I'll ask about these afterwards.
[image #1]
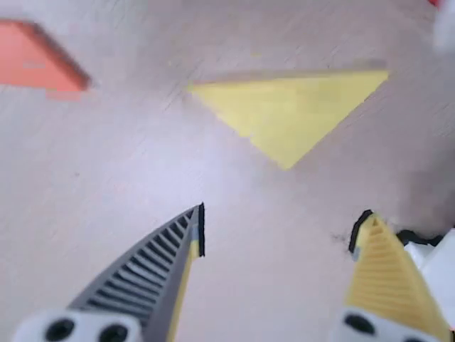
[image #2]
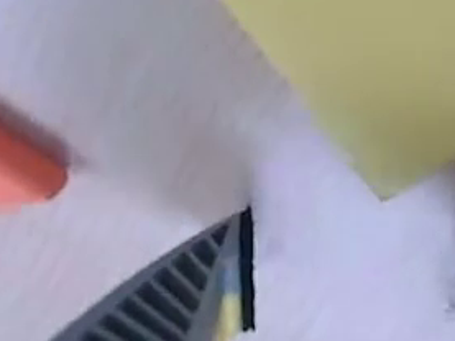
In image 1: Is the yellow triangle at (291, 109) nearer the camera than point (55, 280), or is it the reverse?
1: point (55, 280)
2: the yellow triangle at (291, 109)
2
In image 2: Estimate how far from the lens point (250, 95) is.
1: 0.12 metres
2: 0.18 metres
1
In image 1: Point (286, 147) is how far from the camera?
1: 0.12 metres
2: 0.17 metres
2
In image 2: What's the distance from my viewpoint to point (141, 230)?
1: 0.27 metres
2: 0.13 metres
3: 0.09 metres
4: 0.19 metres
2
